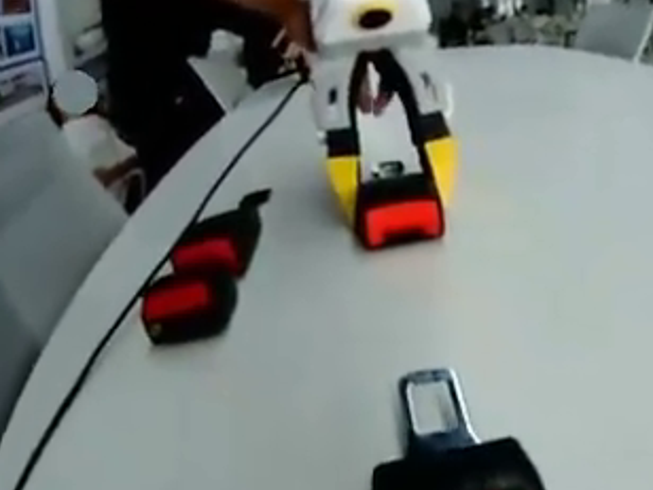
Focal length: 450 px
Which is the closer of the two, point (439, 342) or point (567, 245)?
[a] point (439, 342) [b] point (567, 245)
a
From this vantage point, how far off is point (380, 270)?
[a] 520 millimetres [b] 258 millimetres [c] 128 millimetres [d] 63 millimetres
b
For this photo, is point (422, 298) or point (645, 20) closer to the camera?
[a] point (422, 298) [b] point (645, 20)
a
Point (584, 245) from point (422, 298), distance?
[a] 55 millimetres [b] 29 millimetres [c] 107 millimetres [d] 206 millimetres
c
